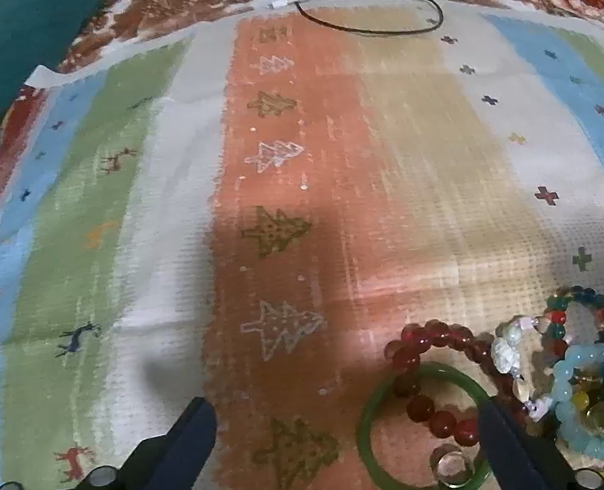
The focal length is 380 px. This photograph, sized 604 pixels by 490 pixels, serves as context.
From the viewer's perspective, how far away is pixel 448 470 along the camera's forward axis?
0.143m

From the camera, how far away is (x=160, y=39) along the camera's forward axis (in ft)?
1.450

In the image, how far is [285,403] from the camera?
172mm

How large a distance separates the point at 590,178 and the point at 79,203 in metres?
0.418

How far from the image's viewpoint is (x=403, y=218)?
22.6cm

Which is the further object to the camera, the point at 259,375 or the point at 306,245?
the point at 306,245

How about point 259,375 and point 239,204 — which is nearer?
point 259,375

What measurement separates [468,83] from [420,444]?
0.307 m

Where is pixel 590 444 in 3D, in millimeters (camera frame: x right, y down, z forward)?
(152, 101, 133)

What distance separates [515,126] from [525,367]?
8.05 inches

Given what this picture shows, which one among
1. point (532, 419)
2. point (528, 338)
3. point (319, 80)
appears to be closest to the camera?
point (532, 419)

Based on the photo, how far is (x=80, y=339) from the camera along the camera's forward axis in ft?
0.682

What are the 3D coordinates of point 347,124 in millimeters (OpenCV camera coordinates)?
(33, -95, 280)

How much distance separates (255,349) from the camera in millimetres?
190

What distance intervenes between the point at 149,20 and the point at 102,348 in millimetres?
531

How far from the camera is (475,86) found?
30.1 cm

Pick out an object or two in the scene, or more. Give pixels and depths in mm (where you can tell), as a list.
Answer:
- striped cloth (110, 244): 247 mm
- blue bracelet (594, 442)
- green bangle (377, 474)

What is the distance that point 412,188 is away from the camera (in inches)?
9.42
